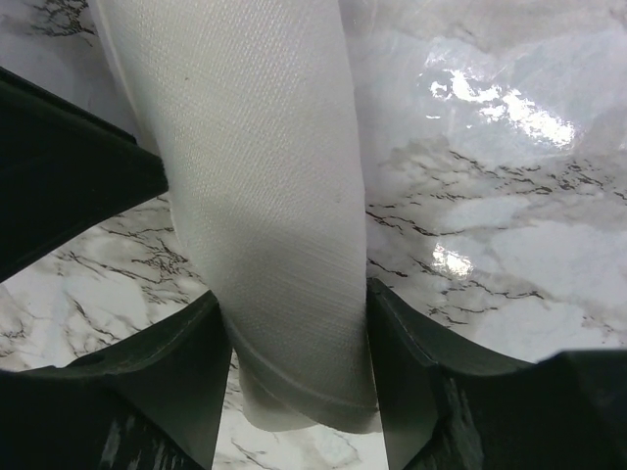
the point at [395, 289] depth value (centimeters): 15.5
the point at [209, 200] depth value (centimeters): 9.9
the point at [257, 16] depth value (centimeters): 8.6
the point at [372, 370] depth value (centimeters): 12.9
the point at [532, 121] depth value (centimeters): 12.2
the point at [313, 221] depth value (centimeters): 10.4
